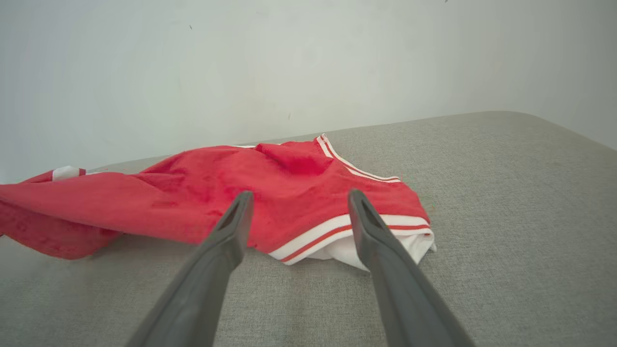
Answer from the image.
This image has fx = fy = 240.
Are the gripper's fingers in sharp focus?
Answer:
No, they look blurry.
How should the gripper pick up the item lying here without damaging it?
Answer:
Pinch a fold gently and lift slowly.
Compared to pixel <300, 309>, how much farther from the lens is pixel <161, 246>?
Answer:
The gap is 0.074 m.
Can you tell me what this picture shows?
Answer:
A red garment with white stripes lies loosely spread on a grey surface against a pale wall, with two dark gripper fingers in front of it.
